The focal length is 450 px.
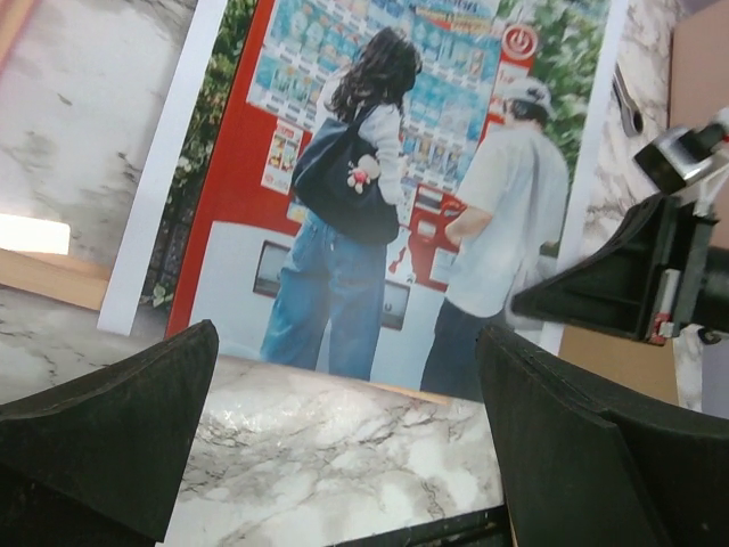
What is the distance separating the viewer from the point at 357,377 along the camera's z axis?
28.6cm

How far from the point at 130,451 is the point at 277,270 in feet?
0.568

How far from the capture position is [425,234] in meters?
0.315

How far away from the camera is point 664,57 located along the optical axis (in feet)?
2.143

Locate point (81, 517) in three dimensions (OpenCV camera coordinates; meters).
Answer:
(-0.050, 0.042, 0.077)

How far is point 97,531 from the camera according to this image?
0.269 feet

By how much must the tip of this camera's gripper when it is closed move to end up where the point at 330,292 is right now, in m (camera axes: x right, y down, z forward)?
(-0.017, -0.010, 0.131)

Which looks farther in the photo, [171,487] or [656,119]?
[656,119]

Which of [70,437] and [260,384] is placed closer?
[70,437]

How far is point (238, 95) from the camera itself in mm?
255

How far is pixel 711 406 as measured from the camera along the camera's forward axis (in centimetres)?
71.9

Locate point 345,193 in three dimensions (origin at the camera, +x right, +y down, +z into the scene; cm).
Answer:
(-1.4, -5.5, 28.9)

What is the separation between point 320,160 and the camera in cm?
28.0

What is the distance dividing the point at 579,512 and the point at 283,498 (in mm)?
235

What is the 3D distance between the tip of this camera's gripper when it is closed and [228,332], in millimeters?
120

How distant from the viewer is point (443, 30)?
327mm

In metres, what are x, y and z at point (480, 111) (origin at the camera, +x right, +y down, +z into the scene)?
(0.084, -0.125, 0.331)

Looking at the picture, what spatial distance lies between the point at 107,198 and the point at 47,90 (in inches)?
2.15

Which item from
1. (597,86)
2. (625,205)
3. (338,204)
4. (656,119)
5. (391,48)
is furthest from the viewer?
(656,119)

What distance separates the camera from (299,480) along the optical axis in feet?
0.926

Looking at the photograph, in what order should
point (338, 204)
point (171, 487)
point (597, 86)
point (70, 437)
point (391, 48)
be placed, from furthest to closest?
point (597, 86), point (391, 48), point (338, 204), point (171, 487), point (70, 437)

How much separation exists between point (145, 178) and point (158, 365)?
0.527ft

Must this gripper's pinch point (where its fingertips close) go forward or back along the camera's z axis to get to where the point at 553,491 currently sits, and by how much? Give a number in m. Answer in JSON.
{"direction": "back", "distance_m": 0.059}

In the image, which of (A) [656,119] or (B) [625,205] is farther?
(A) [656,119]

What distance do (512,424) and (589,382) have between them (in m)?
0.028

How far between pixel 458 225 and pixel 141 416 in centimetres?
26.4

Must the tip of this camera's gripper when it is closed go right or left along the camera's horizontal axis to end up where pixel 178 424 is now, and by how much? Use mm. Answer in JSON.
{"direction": "left", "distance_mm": 44}
